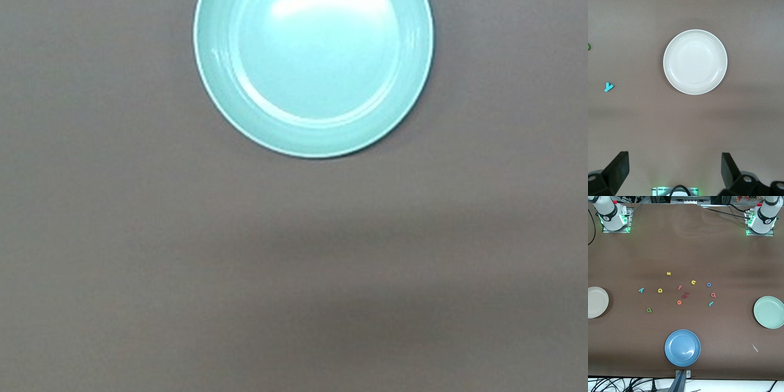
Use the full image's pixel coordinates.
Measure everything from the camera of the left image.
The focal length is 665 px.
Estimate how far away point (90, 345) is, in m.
0.610
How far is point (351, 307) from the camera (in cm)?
59.9
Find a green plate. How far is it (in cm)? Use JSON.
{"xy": [313, 34], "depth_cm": 56.1}
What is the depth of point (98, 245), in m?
0.596
